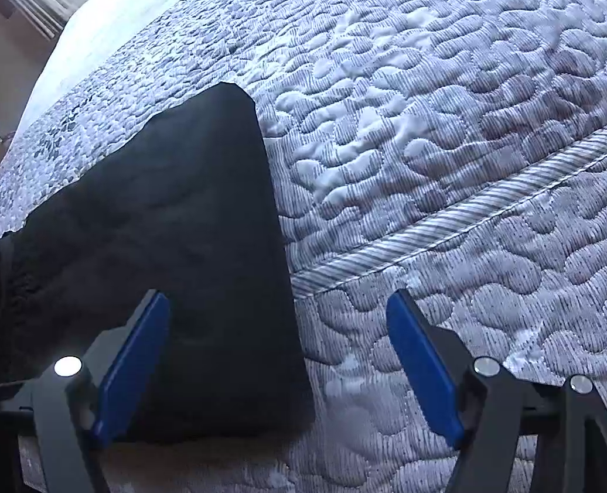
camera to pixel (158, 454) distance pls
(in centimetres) 19.3 centimetres
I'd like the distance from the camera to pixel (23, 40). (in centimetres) 165.5 centimetres
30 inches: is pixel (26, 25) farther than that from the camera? yes
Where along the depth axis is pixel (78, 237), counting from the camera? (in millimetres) 213 millimetres
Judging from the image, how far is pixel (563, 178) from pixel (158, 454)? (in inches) 11.1 inches
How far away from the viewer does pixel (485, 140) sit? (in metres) 0.171 metres
